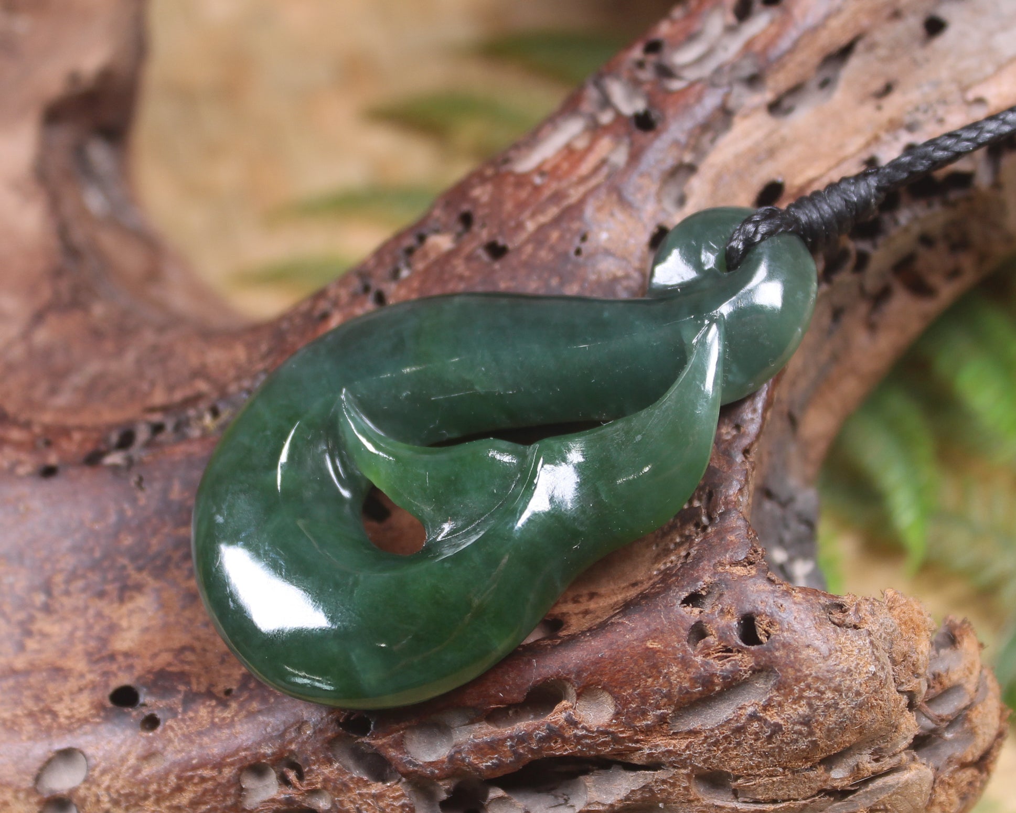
Q: How much distance separates the camera from the carved pounamu pendant seen at (478, 488)?
Options: 37.6 centimeters | 9.6 centimeters | 19.0 centimeters | 74.2 centimeters
A: 9.6 centimeters
Q: the depth at the surface at (310, 377)?
Options: 10.3 centimeters | 17.7 centimeters
A: 10.3 centimeters
Q: Can you tell how far the surface at (618, 115) is from the camera?
Options: 4.1 centimeters | 11.7 centimeters | 19.7 centimeters | 7.0 centimeters
A: 11.7 centimeters
Q: The surface at (739, 326) is how far from the camera?
Options: 9.7 centimeters | 15.1 centimeters
A: 9.7 centimeters
